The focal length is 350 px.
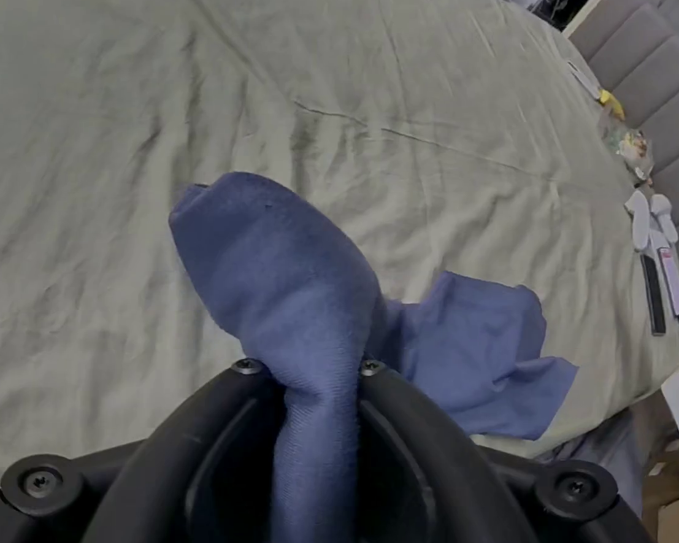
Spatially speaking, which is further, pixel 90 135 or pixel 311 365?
pixel 90 135

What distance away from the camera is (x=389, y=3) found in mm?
501

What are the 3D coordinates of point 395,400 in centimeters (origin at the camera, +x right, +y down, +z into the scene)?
(1.4, 3.3, 8.6)

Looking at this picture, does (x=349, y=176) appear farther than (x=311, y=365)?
Yes

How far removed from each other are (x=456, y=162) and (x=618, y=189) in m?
0.514

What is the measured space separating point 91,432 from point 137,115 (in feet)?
0.891

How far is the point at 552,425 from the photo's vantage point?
1.124 feet

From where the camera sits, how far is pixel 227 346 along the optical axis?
245 mm

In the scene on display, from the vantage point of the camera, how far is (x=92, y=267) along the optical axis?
0.718 ft

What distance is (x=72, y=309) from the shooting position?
0.675ft

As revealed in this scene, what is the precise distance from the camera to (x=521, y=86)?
1.868ft

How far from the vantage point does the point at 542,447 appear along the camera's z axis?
0.329 m

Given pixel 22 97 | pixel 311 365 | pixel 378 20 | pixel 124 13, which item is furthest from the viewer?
pixel 378 20

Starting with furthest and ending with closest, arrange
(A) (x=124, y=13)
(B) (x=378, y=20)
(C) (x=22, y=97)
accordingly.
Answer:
1. (B) (x=378, y=20)
2. (A) (x=124, y=13)
3. (C) (x=22, y=97)

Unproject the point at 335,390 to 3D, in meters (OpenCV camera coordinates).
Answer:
(-0.001, 0.032, 0.091)

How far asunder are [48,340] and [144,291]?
0.085m

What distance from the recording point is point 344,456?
0.281 ft

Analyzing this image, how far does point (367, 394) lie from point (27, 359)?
0.246 meters

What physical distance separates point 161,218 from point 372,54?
1.191ft

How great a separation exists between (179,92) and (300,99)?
5.15 inches

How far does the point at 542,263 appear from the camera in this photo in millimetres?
412

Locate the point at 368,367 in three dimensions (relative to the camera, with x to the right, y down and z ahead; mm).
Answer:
(9, 28, 101)

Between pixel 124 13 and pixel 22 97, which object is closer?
pixel 22 97
